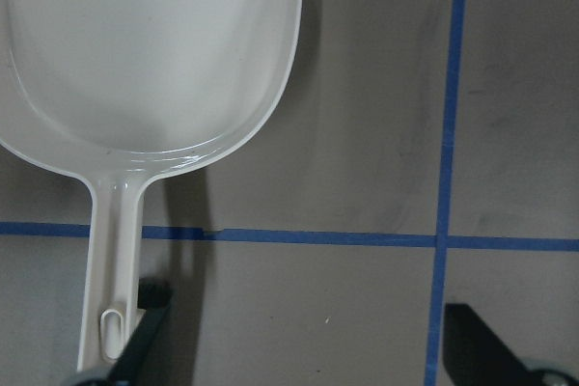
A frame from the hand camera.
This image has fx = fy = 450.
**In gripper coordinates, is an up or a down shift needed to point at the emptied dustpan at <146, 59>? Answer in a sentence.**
For pointing at the emptied dustpan at <146, 59>, the required vertical shift in the gripper's frame is up.

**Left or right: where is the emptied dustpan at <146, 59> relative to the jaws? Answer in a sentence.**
Horizontally, the emptied dustpan at <146, 59> is offset from the gripper to the left.

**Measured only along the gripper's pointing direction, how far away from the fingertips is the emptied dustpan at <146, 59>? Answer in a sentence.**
The remaining forward travel before the fingers are even with the emptied dustpan at <146, 59> is 19.1 centimeters.

